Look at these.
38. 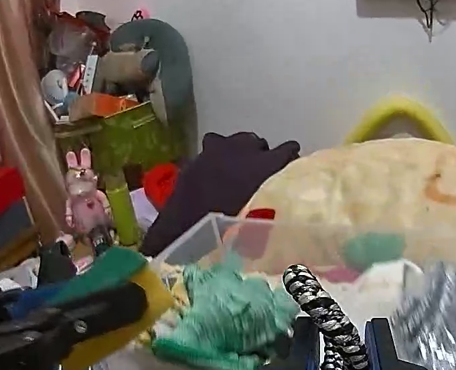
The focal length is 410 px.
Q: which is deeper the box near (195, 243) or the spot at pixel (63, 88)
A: the spot at pixel (63, 88)
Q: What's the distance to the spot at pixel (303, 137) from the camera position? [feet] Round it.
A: ~5 feet
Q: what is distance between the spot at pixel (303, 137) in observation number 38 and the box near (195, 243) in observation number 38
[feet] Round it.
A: ~5 feet
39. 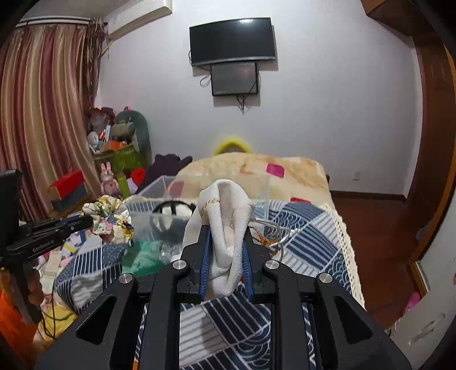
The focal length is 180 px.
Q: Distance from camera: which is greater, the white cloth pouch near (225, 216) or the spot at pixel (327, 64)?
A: the spot at pixel (327, 64)
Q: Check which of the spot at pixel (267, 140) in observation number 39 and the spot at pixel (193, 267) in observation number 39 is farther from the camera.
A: the spot at pixel (267, 140) in observation number 39
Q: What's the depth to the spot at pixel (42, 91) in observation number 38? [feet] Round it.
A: ~6 feet
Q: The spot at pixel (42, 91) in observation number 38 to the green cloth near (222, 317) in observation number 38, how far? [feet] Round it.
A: ~6 feet
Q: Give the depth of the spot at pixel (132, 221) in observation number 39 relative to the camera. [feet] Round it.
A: ~1 foot
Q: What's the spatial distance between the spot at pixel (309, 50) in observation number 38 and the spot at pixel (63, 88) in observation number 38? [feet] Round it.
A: ~4 feet
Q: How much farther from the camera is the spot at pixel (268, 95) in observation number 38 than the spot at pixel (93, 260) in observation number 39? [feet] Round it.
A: 5 feet
